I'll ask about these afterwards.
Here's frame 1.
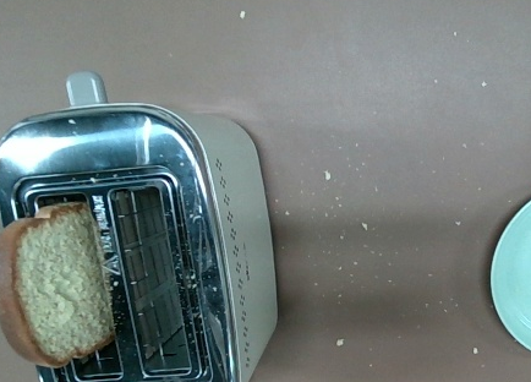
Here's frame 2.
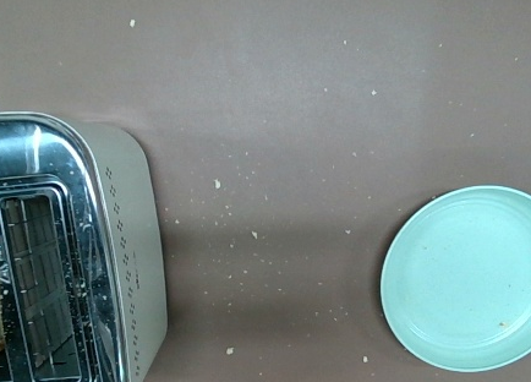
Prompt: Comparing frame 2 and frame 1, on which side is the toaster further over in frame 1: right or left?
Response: right

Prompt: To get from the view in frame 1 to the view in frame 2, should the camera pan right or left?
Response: right

